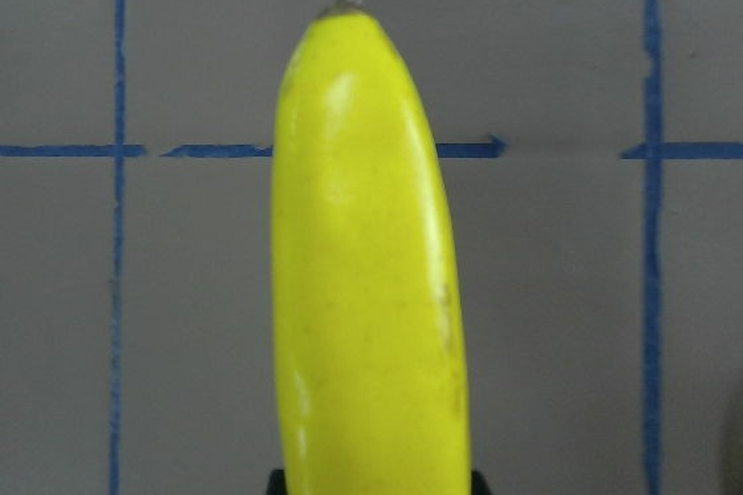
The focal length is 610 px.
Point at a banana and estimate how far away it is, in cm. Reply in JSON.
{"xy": [369, 358], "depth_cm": 12.5}
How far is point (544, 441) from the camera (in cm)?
39.4
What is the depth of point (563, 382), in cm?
39.0
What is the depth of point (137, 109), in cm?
50.7
